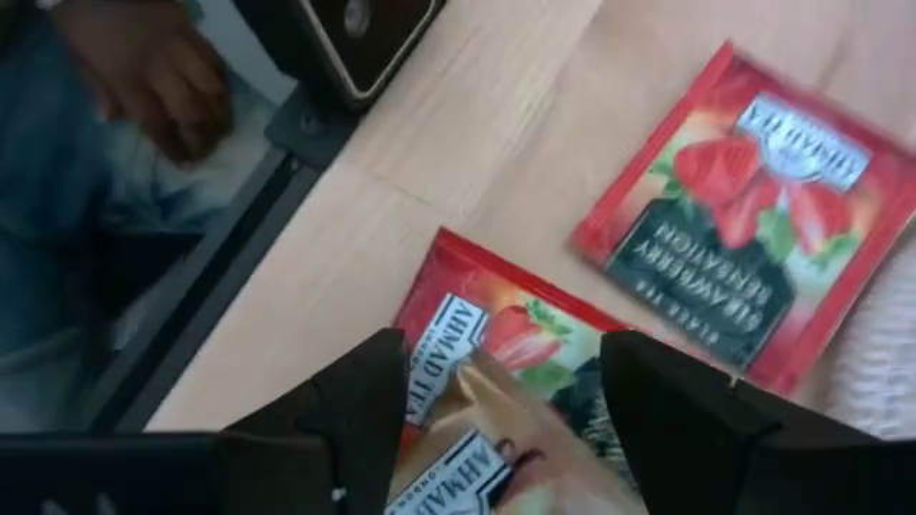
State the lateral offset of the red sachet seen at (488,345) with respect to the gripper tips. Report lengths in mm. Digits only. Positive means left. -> 4
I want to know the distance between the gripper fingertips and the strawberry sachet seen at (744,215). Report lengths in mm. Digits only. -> 69
